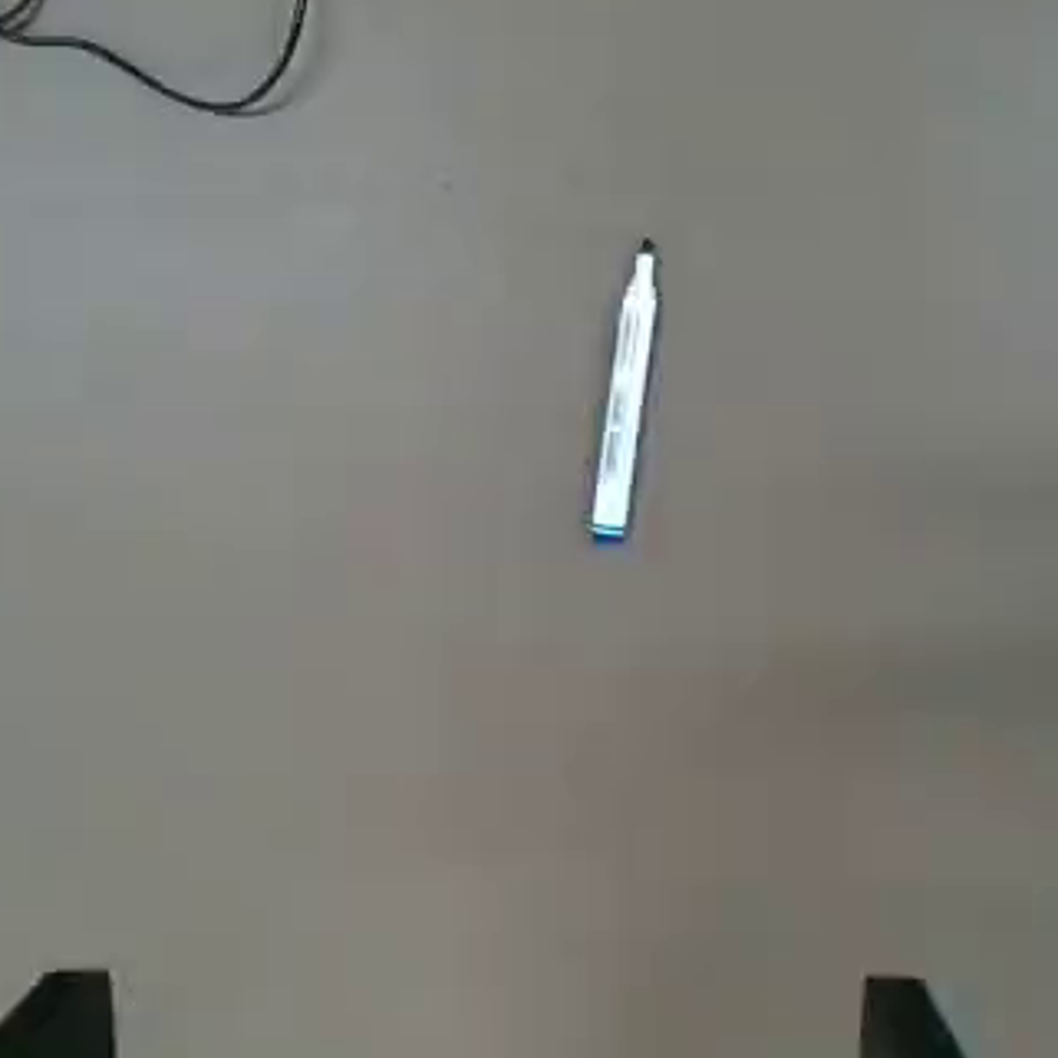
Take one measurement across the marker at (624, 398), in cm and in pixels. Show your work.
Physical size ≈ 13.5 cm
Edges: (606, 542), (645, 245)
Size in the image = sqrt((645 - 606)^2 + (542 - 245)^2) = 300 px
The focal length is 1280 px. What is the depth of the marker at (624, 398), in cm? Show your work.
Distance from the camera = focal length * physical size / size in the image = 1280 * 13.5 / 300 = 57.6 cm
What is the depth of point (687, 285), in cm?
58.0
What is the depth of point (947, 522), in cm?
59.6
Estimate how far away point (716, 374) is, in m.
0.59
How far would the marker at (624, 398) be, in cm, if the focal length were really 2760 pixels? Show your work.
Distance from the camera = focal length * physical size / size in the image = 2760 * 13.5 / 300 = 124.2 cm
